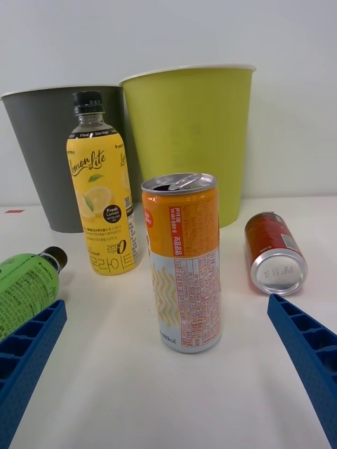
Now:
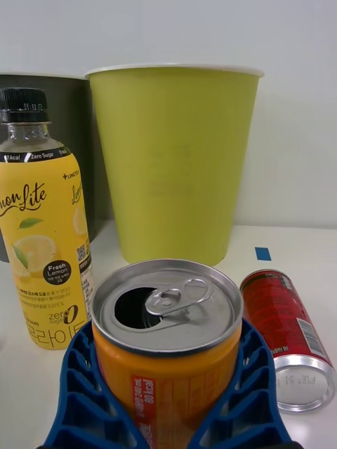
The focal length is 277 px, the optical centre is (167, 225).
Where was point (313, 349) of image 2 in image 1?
[289, 246]
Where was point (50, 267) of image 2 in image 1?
[107, 210]
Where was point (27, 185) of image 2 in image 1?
[93, 152]
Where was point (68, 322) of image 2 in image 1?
[120, 252]
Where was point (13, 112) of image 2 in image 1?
[82, 107]
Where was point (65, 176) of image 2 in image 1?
[116, 146]
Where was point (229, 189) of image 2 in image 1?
[234, 160]
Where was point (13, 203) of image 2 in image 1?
[85, 164]
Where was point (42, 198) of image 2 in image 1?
[103, 160]
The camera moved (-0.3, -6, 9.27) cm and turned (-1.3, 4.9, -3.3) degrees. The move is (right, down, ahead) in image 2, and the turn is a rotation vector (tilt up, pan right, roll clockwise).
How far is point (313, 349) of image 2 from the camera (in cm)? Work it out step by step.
In image 1: (289, 246)
Lens distortion: small
Without the rotation = (289, 246) rotated by (1.3, -4.9, 3.3) degrees = (260, 245)
Shift in y = 245 - 349 = -104 px
Pixels from centre = 245 - 225 = 20 px
Depth = (focal length * move down - pixels from centre * move ahead) / shift = (277 * (-6) - 20 * 9.27) / (-104) = (-1662 - 185.4) / (-104) = -1847.4 / (-104) = 17.8 cm
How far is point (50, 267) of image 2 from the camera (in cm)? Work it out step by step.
In image 1: (107, 210)
Lens distortion: small
Without the rotation = (107, 210) rotated by (1.3, -4.9, 3.3) degrees = (83, 199)
Shift in y = 199 - 267 = -68 px
Pixels from centre = 199 - 225 = -26 px
Depth = (focal length * move down - pixels from centre * move ahead) / shift = (277 * (-6) - (-26) * 9.27) / (-68) = (-1662 - (-241.02)) / (-68) = -1420.98 / (-68) = 20.9 cm
